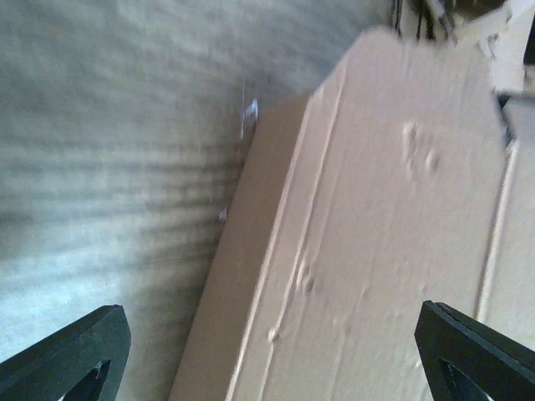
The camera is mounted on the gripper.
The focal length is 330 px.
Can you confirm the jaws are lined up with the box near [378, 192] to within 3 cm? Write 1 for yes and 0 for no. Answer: 0
